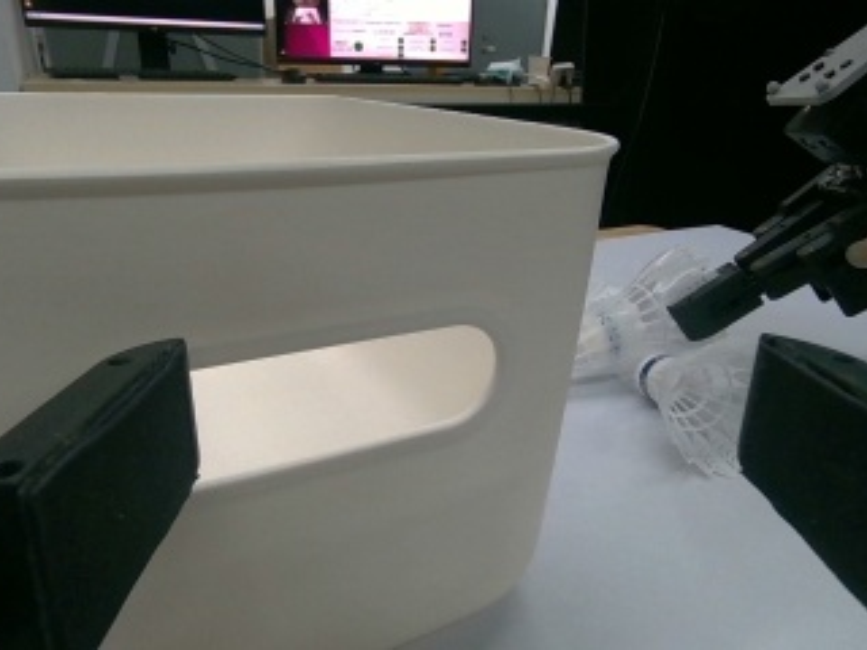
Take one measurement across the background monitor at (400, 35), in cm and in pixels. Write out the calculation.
True size ≈ 58.8 cm
Edges: (277, 35), (470, 35)
Apparent size = 470 - 277 = 193 px
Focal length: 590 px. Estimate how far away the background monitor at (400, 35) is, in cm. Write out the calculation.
Distance = focal length · true size / apparent size = 590 · 58.8 / 193 = 179.8 cm
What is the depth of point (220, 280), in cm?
10.5
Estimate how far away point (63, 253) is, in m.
0.09
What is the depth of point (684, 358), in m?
0.31
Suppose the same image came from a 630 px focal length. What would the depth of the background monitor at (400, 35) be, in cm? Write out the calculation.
Distance = focal length · true size / apparent size = 630 · 58.8 / 193 = 191.9 cm
